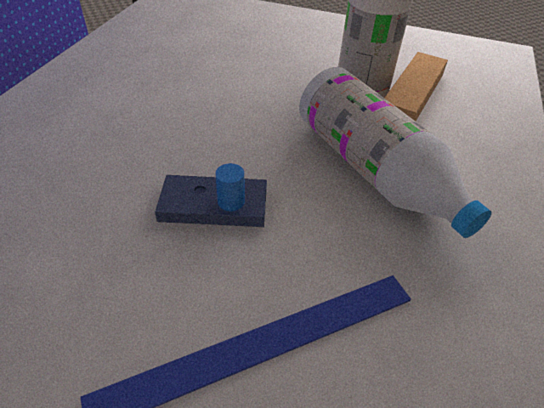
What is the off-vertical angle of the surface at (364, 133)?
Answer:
40°
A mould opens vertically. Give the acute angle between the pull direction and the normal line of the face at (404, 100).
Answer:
0°
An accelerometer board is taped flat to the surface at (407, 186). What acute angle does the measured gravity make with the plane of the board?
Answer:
16°
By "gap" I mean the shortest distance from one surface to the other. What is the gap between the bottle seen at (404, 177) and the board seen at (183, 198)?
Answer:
7.8 centimetres
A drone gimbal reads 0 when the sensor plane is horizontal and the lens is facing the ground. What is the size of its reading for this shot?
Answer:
44°
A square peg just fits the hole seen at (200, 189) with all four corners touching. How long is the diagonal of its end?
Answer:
1.1 centimetres
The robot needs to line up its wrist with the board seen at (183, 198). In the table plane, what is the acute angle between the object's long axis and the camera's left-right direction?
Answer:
2°
